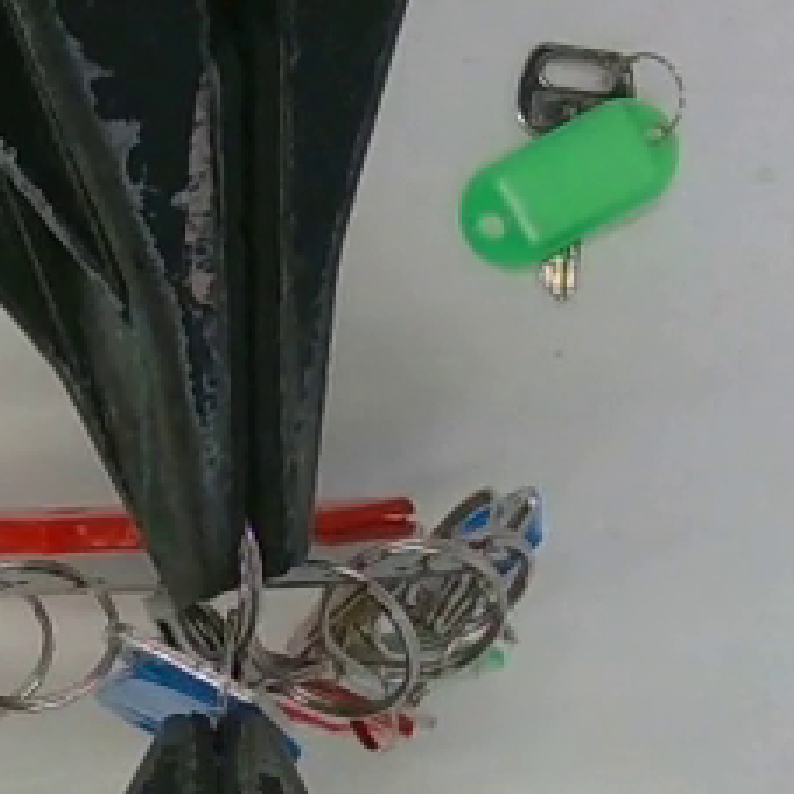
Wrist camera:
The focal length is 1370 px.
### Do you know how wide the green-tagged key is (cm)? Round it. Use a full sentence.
The real-world width of the green-tagged key is close to 2 cm.

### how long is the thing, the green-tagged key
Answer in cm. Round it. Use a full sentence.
The length of the green-tagged key is about 5 cm.

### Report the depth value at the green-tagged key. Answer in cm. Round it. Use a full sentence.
The camera sees the green-tagged key at a depth of 27 cm.

